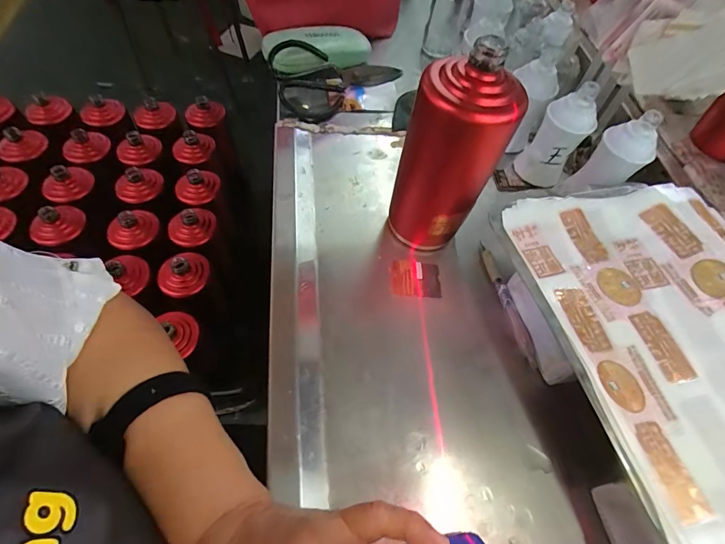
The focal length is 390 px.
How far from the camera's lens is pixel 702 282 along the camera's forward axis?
0.356 metres

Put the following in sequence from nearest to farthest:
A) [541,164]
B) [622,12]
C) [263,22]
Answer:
[622,12]
[541,164]
[263,22]

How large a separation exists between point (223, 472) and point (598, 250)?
0.373m

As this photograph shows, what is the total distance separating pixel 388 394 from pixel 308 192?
231 mm

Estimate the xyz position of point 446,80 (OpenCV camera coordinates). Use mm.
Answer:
(64, -147, 298)

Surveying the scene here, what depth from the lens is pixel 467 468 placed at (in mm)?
304

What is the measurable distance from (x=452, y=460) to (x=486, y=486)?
0.101ft

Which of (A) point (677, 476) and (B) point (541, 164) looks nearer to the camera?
(A) point (677, 476)

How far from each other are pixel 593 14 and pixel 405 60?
0.347 metres

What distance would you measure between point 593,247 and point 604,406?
0.526 ft

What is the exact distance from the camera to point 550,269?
1.166 ft

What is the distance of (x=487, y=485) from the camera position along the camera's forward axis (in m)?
0.299

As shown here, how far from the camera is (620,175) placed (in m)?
0.414

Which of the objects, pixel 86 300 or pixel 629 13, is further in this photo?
pixel 629 13

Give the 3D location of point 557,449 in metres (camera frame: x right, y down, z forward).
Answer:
(0.159, 0.145, 0.318)

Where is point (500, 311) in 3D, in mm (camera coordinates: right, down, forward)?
(135, 38, 380)

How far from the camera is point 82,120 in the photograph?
28.87 inches

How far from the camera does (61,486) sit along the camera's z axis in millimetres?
187

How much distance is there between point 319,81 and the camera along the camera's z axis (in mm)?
513

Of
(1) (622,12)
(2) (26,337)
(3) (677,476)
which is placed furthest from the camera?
(1) (622,12)

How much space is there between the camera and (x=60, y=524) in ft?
0.581

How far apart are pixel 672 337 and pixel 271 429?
0.340 m

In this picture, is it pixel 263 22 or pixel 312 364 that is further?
pixel 263 22
